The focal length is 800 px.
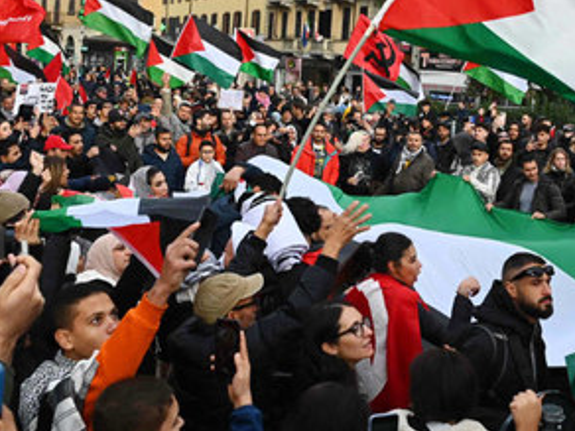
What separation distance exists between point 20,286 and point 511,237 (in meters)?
4.41

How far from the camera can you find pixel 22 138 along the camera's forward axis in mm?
9642

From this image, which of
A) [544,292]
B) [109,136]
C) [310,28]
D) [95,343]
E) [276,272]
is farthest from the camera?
[310,28]

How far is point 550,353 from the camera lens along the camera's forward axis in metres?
4.49

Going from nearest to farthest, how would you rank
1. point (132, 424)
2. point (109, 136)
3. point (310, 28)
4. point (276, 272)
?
point (132, 424) → point (276, 272) → point (109, 136) → point (310, 28)

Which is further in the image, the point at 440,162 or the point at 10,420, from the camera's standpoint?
the point at 440,162

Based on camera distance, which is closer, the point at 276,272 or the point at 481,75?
the point at 276,272

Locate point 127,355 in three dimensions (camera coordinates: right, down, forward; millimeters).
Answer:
(-492, 429, 2615)

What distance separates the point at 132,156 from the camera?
32.1 ft

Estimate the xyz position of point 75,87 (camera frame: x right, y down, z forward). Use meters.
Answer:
(-4.57, -2.81, 17.75)

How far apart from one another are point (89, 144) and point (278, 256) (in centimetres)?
628

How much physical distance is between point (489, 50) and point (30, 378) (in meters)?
2.53

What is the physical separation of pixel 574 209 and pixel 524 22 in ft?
16.4

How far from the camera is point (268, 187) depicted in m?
6.02

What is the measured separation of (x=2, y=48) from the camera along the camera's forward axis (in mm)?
13911

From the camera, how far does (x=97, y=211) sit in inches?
190

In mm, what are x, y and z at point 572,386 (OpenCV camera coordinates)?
(1290, 774, 3594)

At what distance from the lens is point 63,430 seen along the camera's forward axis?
262 cm

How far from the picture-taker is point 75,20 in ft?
175

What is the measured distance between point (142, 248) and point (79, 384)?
148cm

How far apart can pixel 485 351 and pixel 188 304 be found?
1.50 meters

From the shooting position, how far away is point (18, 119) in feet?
39.9

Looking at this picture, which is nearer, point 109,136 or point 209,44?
point 109,136
